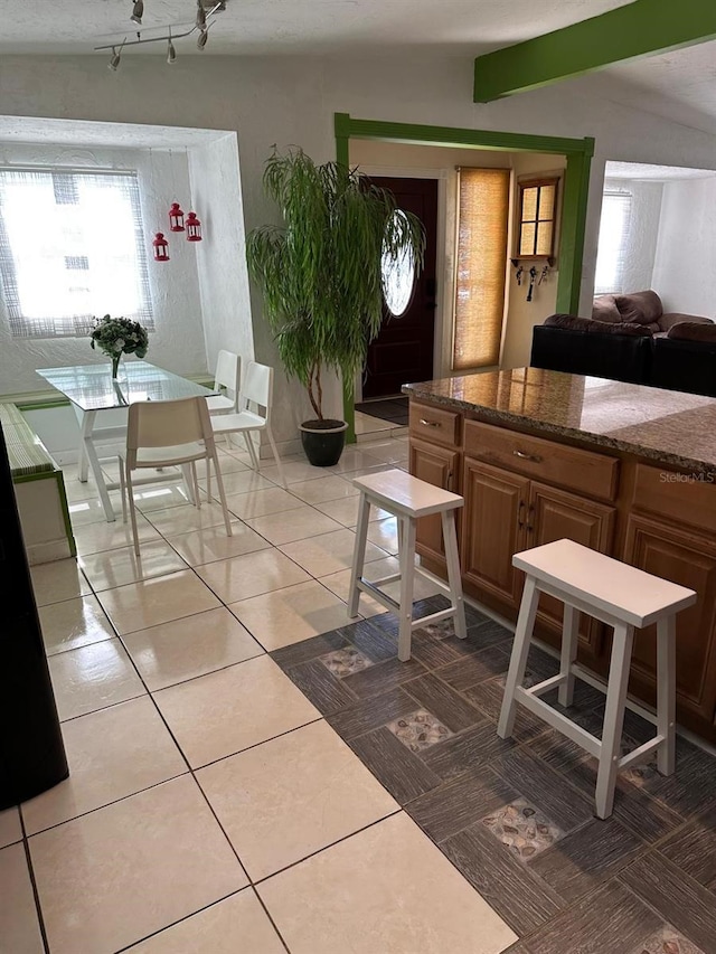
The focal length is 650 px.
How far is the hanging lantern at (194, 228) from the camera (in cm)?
494.1
